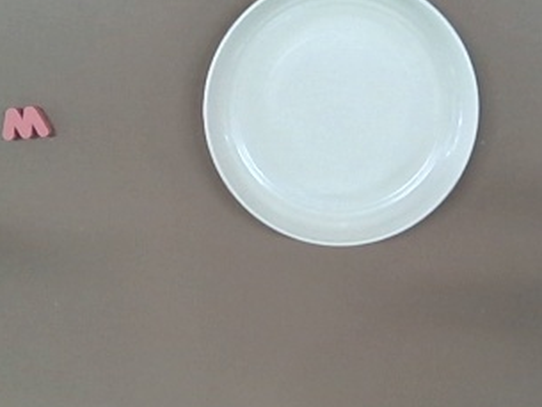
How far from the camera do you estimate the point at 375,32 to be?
49.6 cm

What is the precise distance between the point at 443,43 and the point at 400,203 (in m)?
0.123

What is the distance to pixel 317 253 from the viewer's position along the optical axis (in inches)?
21.65

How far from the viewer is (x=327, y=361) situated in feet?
1.888

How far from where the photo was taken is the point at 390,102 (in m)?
0.509

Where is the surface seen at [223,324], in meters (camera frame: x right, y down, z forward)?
(-0.039, 0.100, 0.574)

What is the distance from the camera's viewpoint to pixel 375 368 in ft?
1.881

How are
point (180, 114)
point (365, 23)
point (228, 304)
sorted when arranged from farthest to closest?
point (228, 304)
point (180, 114)
point (365, 23)

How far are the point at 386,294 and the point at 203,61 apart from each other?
0.765 ft

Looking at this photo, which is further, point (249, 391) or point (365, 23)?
point (249, 391)

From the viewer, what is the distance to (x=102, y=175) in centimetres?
54.7

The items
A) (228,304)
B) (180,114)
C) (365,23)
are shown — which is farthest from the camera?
(228,304)

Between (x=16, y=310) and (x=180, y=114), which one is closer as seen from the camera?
(x=180, y=114)

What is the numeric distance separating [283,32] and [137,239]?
20.1cm

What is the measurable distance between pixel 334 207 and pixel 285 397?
0.577 feet

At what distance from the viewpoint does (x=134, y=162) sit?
0.542 m

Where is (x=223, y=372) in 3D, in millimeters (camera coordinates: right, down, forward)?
(-40, 143, 586)

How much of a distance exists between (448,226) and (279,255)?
5.34 inches

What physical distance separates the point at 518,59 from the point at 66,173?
35.6 cm

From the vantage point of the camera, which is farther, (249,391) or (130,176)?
(249,391)

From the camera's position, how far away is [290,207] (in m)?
0.531

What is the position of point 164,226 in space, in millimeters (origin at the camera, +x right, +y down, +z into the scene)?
(-84, 18, 555)

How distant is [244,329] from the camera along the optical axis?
573 mm
